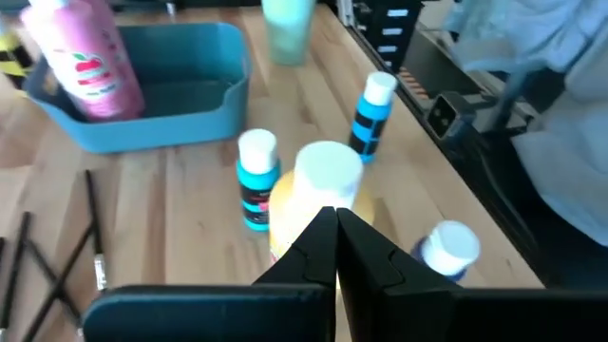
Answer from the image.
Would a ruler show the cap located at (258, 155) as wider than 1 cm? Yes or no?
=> Yes
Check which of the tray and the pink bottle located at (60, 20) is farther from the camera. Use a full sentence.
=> Checking the tray against the pink bottle located at (60, 20), the farther from the camera turns out to be the tray.
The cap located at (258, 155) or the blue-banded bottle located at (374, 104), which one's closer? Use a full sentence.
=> The nearer to the camera, of the blue-banded bottle located at (374, 104) and the cap located at (258, 155), is the cap.
